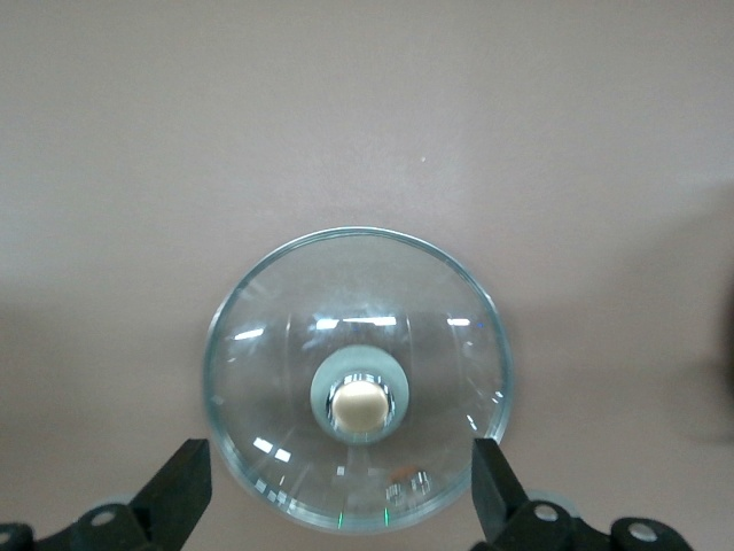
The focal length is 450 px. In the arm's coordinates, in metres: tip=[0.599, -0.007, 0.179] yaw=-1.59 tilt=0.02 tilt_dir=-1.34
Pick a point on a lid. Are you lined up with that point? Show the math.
Lid: at (356, 379)
Spot straight below the gripper: (351, 347)
Error right in the picture ≈ 0.003 m
Error up in the picture ≈ -0.017 m
Picture right, in the arm's axes = (cos(yaw), sin(yaw)) = (cos(-1.59), sin(-1.59)) = (-0.019, -1.000)
Picture up, in the arm's axes = (-sin(yaw), cos(yaw)) = (1.000, -0.019)
Move = error right * picture right + error up * picture up = 0.003 * (-0.019, -1.000) + (-0.017) * (1.000, -0.019) = (-0.017, -0.003) m
New position = tip + move = (0.599, -0.007) + (-0.017, -0.003) = (0.582, -0.010) m
Distance to move = sqrt((-0.017)^2 + (-0.003)^2) = 0.017 m
Lined up (within 0.02 m)? 0.017 < 0.02, so yes
